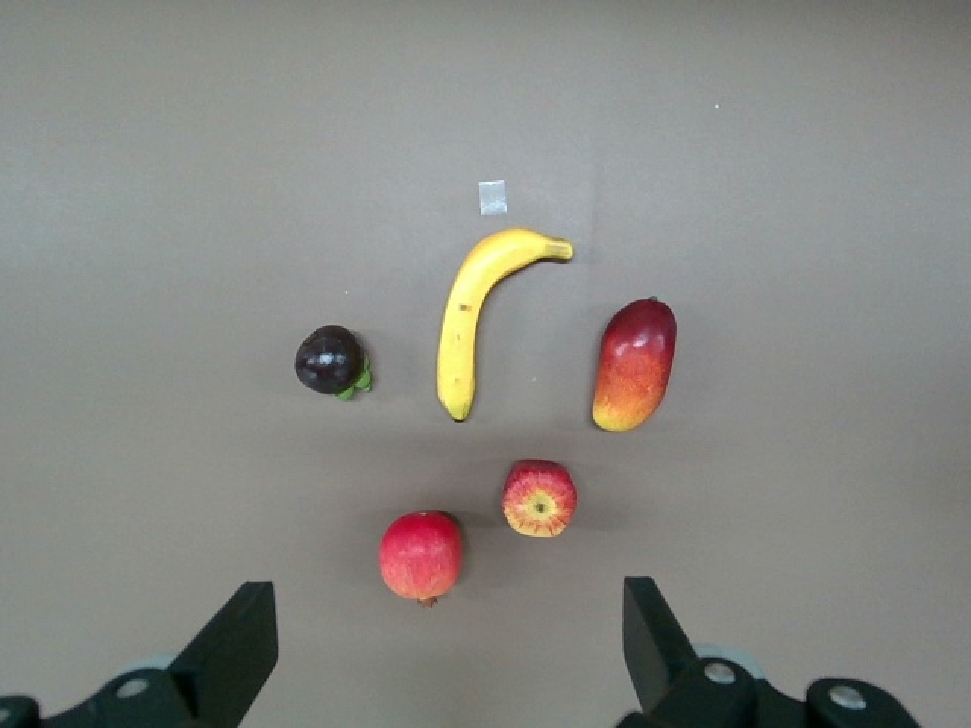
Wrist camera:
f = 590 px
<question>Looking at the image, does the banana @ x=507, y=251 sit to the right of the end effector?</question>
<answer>Yes.</answer>
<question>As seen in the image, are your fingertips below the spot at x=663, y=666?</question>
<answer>No.</answer>
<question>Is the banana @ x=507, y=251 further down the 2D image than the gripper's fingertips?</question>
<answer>No.</answer>
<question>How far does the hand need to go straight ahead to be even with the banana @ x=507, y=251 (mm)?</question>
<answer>360 millimeters.</answer>
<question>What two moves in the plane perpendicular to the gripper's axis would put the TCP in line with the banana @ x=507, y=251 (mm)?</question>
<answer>Right by 25 millimeters / up by 135 millimeters.</answer>
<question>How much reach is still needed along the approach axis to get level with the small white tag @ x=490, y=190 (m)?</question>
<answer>0.390 meters.</answer>
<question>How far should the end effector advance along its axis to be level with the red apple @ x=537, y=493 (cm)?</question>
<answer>33.7 centimeters.</answer>
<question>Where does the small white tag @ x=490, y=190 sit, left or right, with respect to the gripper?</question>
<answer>Right.</answer>
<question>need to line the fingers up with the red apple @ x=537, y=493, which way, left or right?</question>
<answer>Right.</answer>
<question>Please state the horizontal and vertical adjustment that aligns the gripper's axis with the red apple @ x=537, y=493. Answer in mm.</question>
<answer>Right by 51 millimeters / down by 73 millimeters.</answer>
